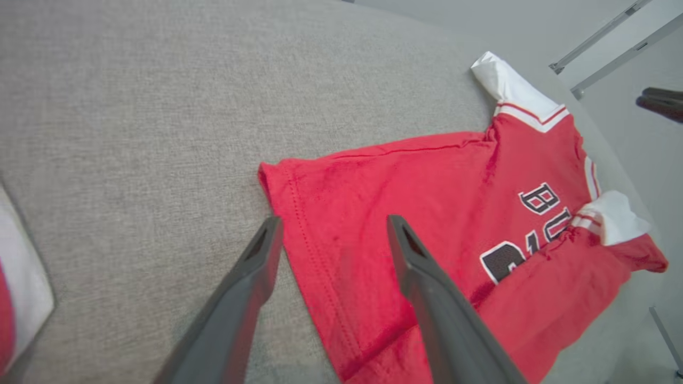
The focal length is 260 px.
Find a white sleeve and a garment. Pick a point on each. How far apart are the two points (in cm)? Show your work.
White sleeve: at (525, 103), depth ~ 29.6 cm
Garment: at (489, 190), depth ~ 22.7 cm
Gap in the image plane ~ 13.5 cm
Depth gap = 29.6 - 22.7 = 6.9 cm
Total distance = sqrt(gap in the image plane**2 + depth gap**2) = sqrt(13.5**2 + 6.9**2) = 15.2 cm
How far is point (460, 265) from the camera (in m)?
0.186
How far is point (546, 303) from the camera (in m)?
0.195
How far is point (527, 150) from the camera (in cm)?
27.6
